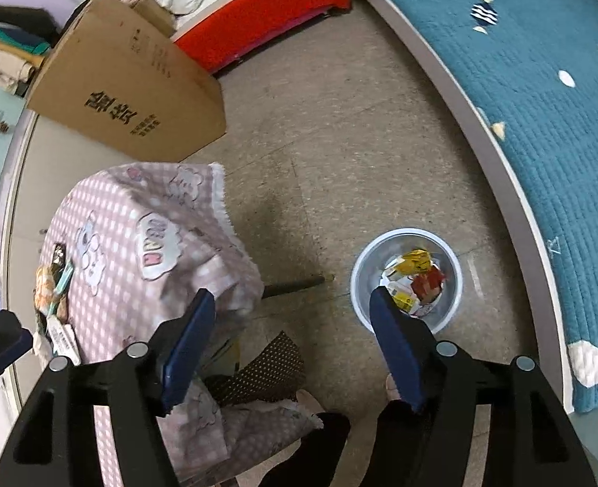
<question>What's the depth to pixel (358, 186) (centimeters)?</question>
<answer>Roughly 92.9 centimeters from the viewpoint.</answer>
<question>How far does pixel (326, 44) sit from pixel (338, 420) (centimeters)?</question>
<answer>Close to 147.3 centimeters.</answer>
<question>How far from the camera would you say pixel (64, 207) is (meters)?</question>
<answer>The depth is 0.431 meters.</answer>
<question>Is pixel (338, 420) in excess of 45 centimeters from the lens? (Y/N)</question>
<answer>Y</answer>
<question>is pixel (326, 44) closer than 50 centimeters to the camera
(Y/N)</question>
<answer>N</answer>
